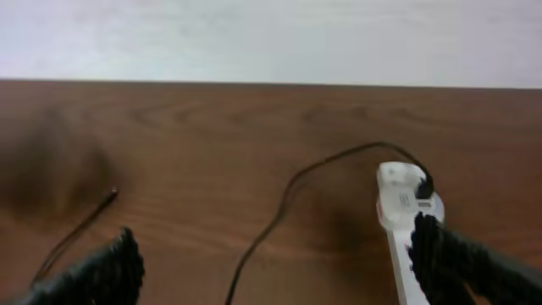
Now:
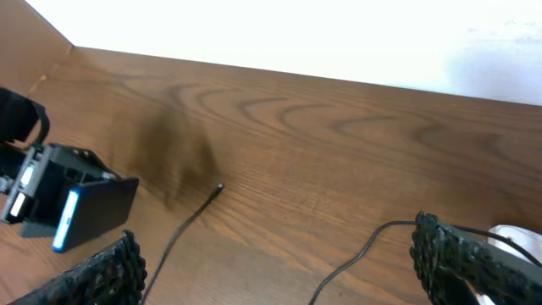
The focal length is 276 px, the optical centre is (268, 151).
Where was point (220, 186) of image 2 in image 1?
[114, 191]
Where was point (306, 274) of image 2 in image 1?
[223, 256]
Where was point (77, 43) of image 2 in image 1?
out of view
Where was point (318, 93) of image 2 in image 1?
[216, 95]
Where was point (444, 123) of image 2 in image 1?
[326, 105]
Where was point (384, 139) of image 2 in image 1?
[281, 123]
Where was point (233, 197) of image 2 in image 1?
[132, 200]
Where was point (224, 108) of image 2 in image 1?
[118, 119]
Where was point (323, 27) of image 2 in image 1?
[212, 28]
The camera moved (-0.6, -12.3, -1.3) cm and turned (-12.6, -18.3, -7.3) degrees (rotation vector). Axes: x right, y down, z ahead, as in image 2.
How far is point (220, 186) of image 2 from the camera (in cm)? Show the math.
In image 1: (114, 191)
Lens distortion: small
Corrected for the turn = (114, 191) rotated by (12.6, 18.3, 7.3) degrees = (216, 116)
Shift in y = 116 − 186 = -70 px
Pixels from centre = 116 − 151 = -35 px
Depth = (focal length × move down − pixels from centre × move ahead) ÷ shift = (276 × (-12.3) − (-35) × (-1.3)) ÷ (-70) = (-3394.8 − 45.5) ÷ (-70) = -3440.3 ÷ (-70) = 49.1 cm
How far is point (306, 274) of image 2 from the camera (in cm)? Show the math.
In image 1: (223, 256)
Lens distortion: small
Corrected for the turn = (223, 256) rotated by (12.6, 18.3, 7.3) degrees = (304, 190)
Shift in y = 190 − 274 = -84 px
Pixels from centre = 190 − 151 = 39 px
Depth = (focal length × move down − pixels from centre × move ahead) ÷ shift = (276 × (-12.3) − 39 × (-1.3)) ÷ (-84) = (-3394.8 − (-50.7)) ÷ (-84) = -3344.1 ÷ (-84) = 39.8 cm
